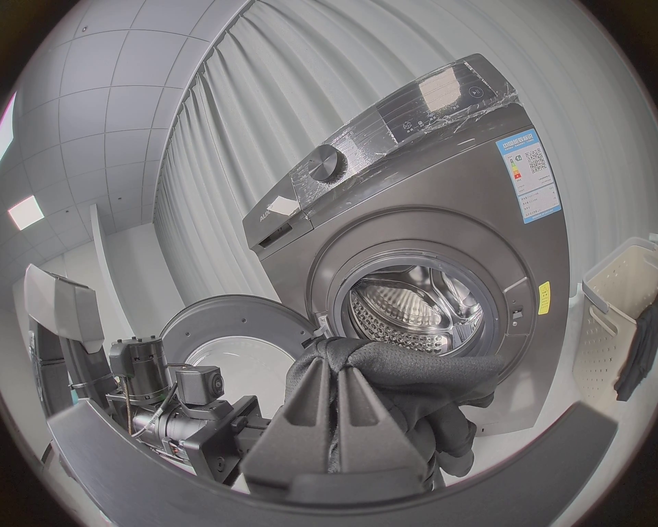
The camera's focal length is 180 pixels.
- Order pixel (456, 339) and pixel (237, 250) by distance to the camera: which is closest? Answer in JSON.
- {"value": "pixel (456, 339)"}
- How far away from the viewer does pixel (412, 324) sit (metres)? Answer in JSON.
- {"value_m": 0.581}
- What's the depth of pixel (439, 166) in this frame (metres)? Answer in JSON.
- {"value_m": 0.190}
